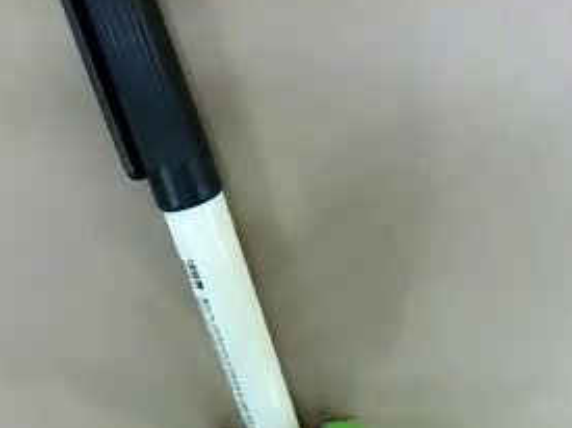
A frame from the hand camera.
Along the camera's viewing axis, pixel 533,179 is 137 mm out.
The depth of the table near 564,40 is 128 mm.
The table near 564,40 and the white marker near 229,308 sit about 78 mm from each other.
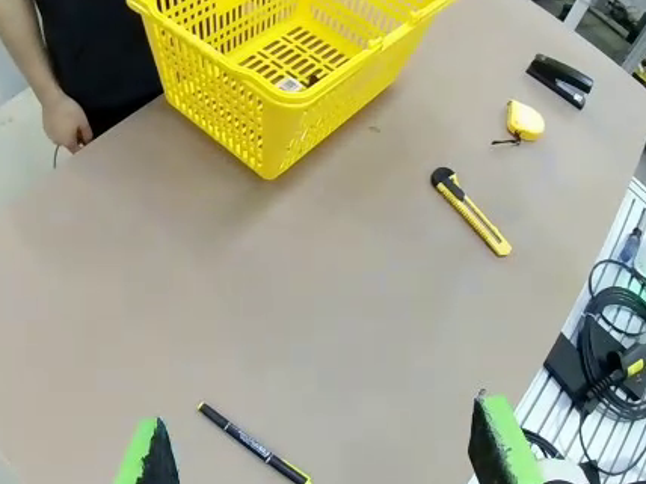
Along the camera's viewing axis, the pen near 254,447 is 500 mm out.
The depth of pixel 181,128 is 673 mm.
Pixel 429,0 and the pen near 254,447 sit about 582 mm from each other.
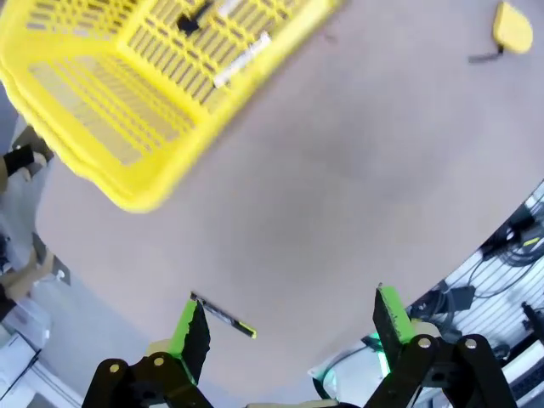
Along the camera's viewing axis, pixel 83,190 is 445 mm out.
The depth of the thin black pen near 222,314 is 489 mm.
The basket near 128,110 and the thin black pen near 222,314 sit about 354 mm from each other.
